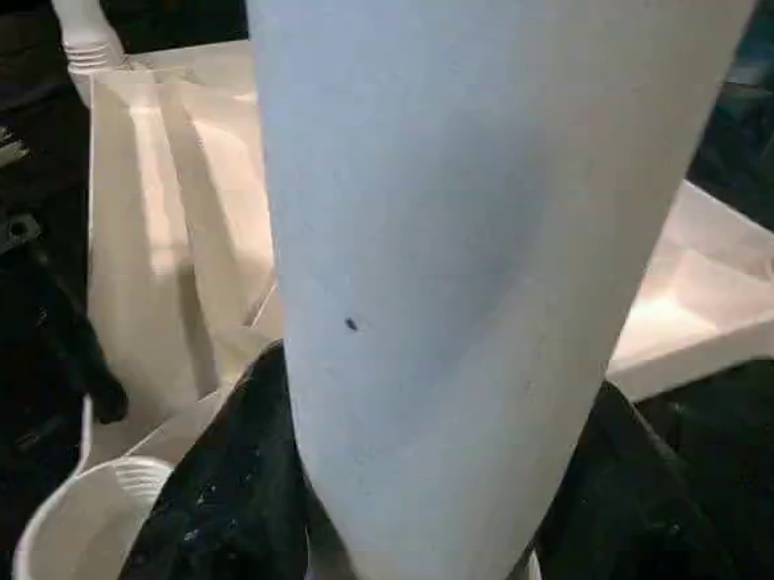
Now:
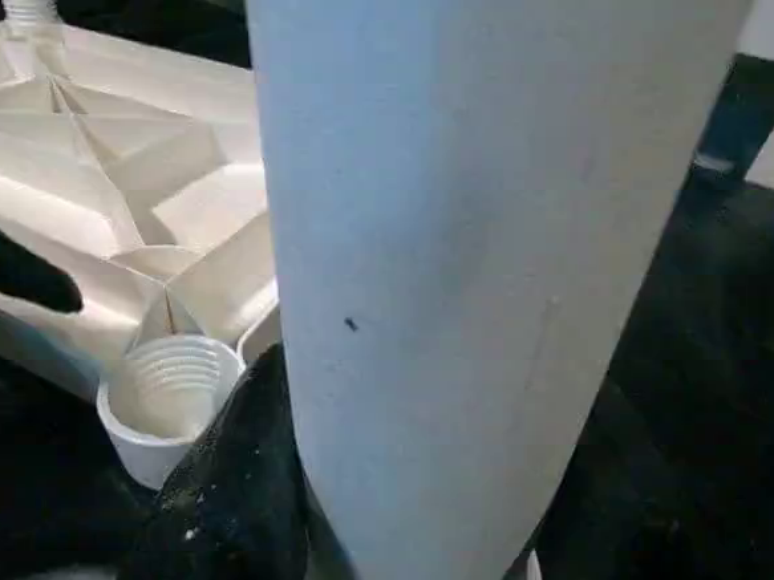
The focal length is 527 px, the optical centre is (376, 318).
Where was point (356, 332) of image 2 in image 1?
moved
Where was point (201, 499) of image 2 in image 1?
on the gripper
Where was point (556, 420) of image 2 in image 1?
on the gripper
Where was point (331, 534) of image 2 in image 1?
on the gripper
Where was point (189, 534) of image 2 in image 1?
on the gripper
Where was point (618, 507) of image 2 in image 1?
on the gripper
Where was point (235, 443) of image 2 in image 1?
on the gripper
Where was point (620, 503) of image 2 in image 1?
on the gripper
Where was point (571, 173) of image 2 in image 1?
out of view
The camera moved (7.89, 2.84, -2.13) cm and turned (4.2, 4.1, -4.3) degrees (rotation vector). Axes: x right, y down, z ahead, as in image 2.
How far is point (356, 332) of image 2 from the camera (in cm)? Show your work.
In image 1: it moved, so can't triangulate
Depth by eye ≈ 5.6 cm
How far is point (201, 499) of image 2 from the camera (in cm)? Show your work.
In image 1: it moves with the camera, so can't triangulate
Depth by eye ≈ 6.0 cm
